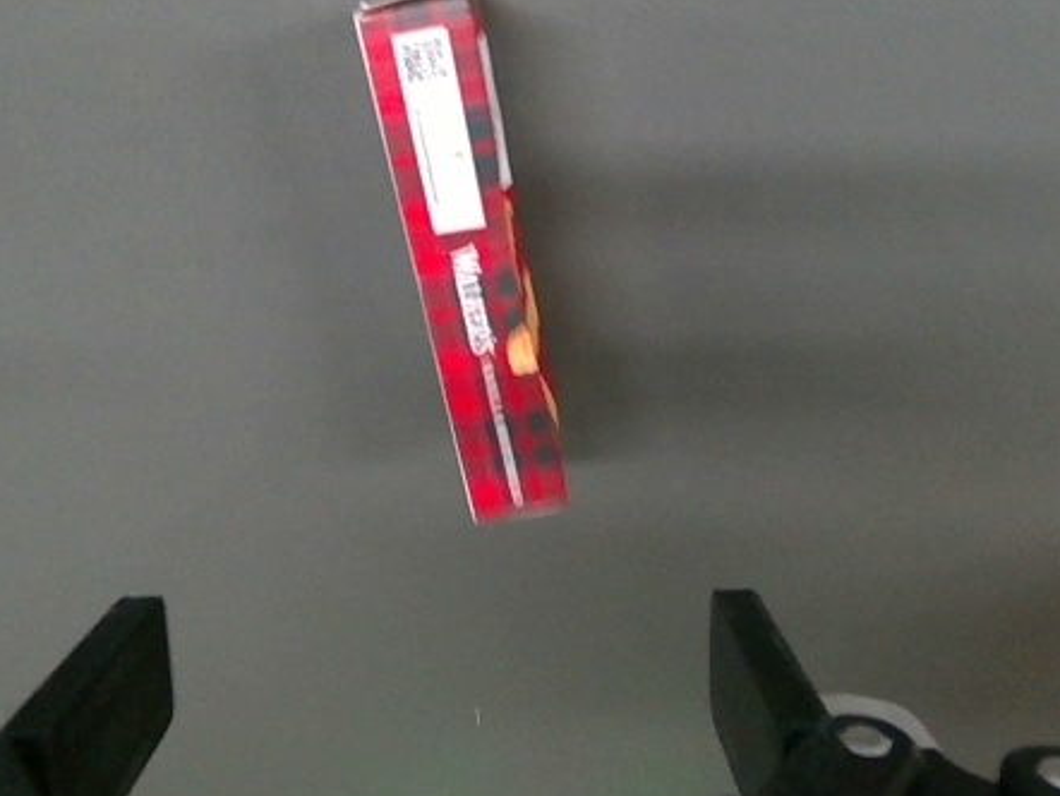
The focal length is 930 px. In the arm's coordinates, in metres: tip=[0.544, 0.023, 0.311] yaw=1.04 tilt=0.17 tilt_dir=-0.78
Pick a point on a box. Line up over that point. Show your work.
Box: pixel (423, 41)
Where the gripper would land: (488, 259)
Offset right in the image ≈ -0.023 m
Offset up in the image ≈ 0.082 m
Image right, in the arm's axes = (cos(yaw), sin(yaw)) = (cos(1.04), sin(1.04)) = (0.506, 0.862)
Image up, in the arm's axes = (-sin(yaw), cos(yaw)) = (-0.862, 0.506)
Move = offset right * image right + offset up * image up = -0.023 * (0.506, 0.862) + 0.082 * (-0.862, 0.506) = (-0.082, 0.022) m
Goal = tip + move = (0.544, 0.023) + (-0.082, 0.022) = (0.462, 0.045) m
Length of the move = sqrt((-0.082)^2 + 0.022^2) = 0.085 m
Lined up already (within 0.02 m)? 0.085 >= 0.02, so no
